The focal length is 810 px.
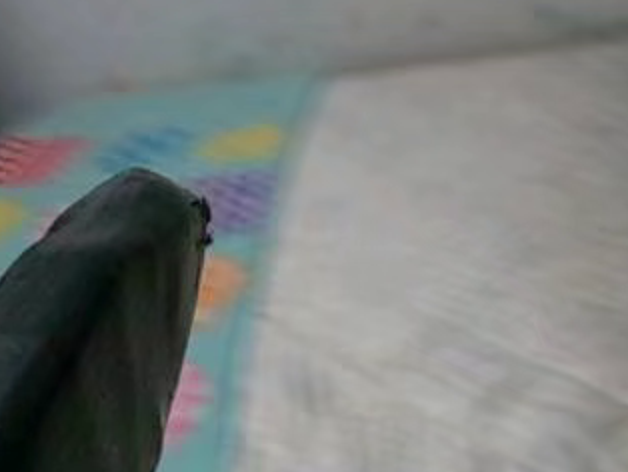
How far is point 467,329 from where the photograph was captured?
711mm

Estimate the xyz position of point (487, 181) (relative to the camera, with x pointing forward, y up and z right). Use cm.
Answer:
(91.0, 6.2, 19.7)

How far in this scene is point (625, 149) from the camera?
911 millimetres

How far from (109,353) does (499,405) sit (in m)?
0.588

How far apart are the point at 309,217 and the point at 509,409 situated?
370 mm

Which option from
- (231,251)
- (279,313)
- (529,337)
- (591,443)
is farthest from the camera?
(231,251)

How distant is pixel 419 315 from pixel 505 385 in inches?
4.75

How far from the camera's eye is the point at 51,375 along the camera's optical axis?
6.6 cm

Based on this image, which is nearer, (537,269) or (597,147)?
(537,269)

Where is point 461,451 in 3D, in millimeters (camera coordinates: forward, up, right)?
(600, -157, 109)

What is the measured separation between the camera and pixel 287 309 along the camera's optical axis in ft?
2.597

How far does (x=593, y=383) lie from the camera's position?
62.5 centimetres

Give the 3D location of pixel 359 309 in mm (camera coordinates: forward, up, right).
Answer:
(768, -67, 44)

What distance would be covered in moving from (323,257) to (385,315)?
127 mm

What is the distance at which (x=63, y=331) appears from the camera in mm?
70

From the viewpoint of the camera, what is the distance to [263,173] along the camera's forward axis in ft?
3.360

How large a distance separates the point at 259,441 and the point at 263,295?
0.189 m

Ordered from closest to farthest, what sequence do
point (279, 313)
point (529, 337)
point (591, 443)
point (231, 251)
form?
point (591, 443) < point (529, 337) < point (279, 313) < point (231, 251)

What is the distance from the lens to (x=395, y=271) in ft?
2.650

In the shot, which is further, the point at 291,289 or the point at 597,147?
the point at 597,147

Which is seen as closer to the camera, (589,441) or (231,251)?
(589,441)

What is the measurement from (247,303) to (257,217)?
155mm

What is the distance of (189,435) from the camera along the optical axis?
0.678 meters
